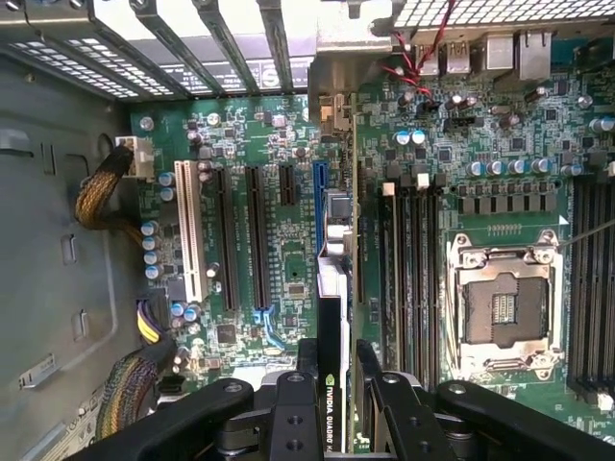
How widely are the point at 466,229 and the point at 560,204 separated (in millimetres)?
62

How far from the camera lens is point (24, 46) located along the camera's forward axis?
0.14 metres

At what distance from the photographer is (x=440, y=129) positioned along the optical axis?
0.23 metres

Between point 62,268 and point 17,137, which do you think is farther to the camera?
point 62,268

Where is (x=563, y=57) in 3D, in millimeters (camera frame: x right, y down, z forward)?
(151, -105, 223)

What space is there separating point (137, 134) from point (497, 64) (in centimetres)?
21.1

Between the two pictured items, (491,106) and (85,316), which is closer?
(85,316)

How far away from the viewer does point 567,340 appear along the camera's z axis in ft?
0.82

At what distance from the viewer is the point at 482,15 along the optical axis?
18.1cm

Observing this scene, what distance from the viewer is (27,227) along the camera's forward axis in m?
0.15

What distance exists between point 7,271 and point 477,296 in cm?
24.7

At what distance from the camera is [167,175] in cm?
22.9

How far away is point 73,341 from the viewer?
0.593 ft

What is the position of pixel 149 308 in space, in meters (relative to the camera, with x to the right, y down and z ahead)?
(-0.092, 0.043, 0.218)

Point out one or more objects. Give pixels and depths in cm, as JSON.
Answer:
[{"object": "empty processor socket", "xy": [502, 307], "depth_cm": 24.6}]

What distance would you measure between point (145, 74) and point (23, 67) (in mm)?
48

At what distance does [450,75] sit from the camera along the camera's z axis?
0.22 meters
